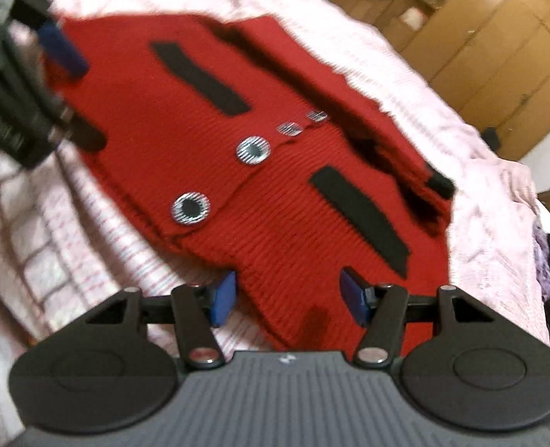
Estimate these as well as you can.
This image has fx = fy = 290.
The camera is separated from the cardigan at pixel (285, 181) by 218 mm.
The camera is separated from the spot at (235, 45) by 317 mm.
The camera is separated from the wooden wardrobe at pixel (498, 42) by 1598 mm.
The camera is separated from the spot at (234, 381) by 52 mm.
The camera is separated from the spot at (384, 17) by 2531 mm.
